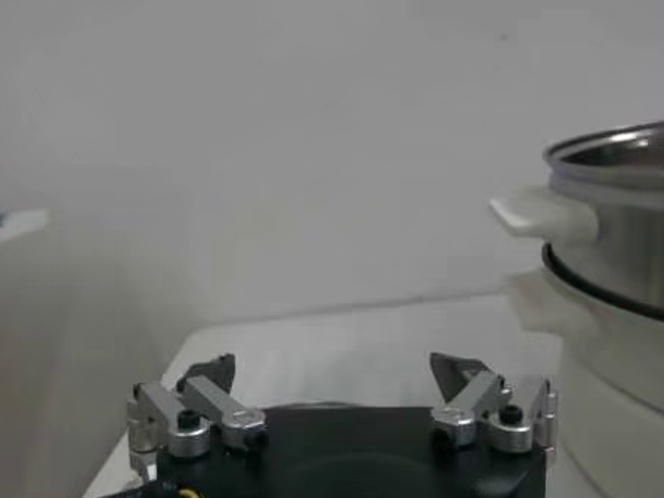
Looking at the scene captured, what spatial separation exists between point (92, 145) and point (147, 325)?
26.2 cm

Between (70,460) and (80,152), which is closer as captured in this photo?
(80,152)

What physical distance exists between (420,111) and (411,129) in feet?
0.078

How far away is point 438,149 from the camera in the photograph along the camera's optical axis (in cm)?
62.6

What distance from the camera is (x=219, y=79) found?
0.601 meters

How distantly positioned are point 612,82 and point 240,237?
506 mm

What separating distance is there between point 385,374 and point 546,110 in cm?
38.3

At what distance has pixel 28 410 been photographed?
0.731 m

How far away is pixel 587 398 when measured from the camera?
1.017 feet

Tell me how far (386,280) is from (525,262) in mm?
188

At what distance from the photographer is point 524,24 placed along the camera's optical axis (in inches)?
23.01

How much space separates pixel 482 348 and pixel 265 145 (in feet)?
1.176

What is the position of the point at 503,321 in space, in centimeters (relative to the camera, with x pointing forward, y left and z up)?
(58.9, -20.4, -8.6)

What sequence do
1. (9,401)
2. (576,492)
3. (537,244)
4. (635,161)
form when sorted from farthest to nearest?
(9,401) → (537,244) → (635,161) → (576,492)

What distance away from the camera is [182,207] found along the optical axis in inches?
25.45

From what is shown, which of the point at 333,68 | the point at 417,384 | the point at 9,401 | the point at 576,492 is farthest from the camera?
the point at 9,401

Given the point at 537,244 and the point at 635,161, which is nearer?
the point at 635,161

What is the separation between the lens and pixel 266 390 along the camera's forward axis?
50.9 centimetres

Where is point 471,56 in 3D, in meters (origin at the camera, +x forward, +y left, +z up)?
(0.595, -0.168, 0.233)

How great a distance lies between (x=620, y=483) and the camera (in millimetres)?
293

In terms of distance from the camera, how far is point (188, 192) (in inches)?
25.22

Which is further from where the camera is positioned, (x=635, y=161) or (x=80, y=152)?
(x=80, y=152)

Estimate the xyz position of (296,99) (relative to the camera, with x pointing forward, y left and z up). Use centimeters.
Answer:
(60.8, 4.5, 18.7)
